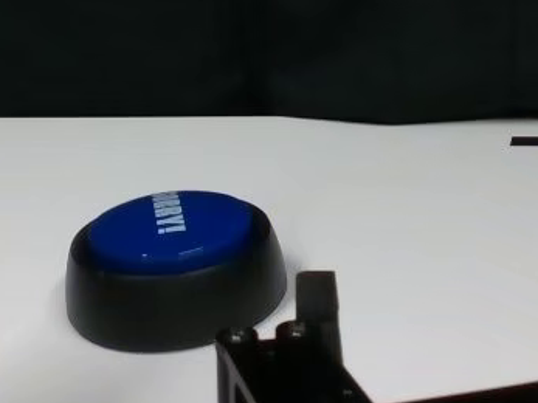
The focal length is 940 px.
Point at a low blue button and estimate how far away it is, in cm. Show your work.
Location: (189, 230)
Edge pixels: (87, 232), (250, 232)
Span in pixels = 250 - 87 = 163 px
True span ≈ 6.4 cm
Depth = focal length × true span / span in pixels = 940 × 6.4 / 163 = 36.9 cm
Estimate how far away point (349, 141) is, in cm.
54.9
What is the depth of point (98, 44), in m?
0.611
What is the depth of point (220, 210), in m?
0.374
